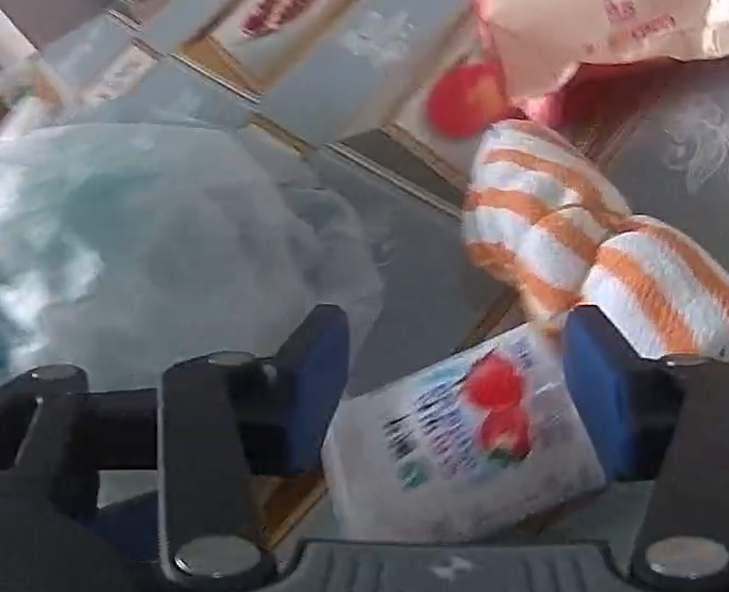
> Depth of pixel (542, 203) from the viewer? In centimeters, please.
Approx. 23.9 cm.
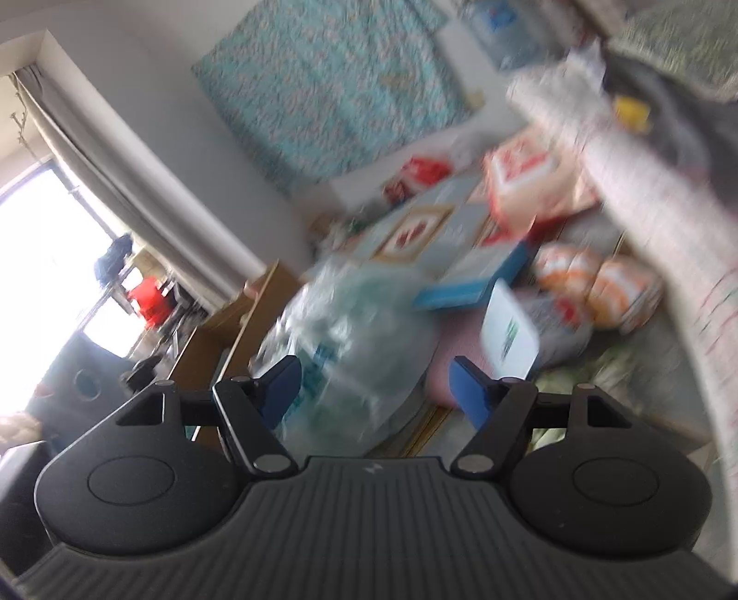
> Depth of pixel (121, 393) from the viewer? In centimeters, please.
Approx. 203.8 cm.
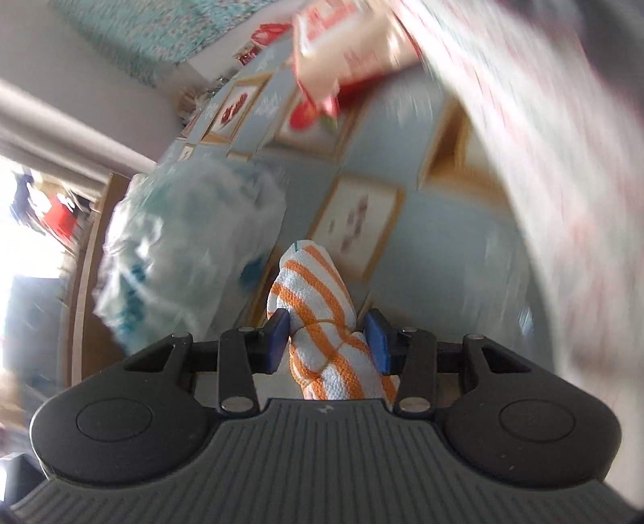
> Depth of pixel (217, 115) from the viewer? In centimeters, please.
Approx. 48.2 cm.
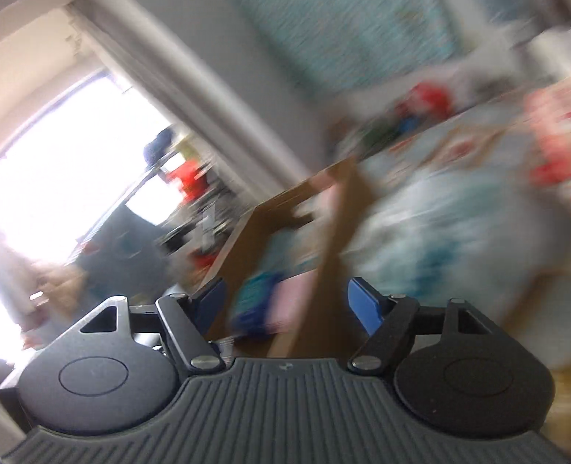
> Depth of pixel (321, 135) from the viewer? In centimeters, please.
Approx. 191.8 cm.
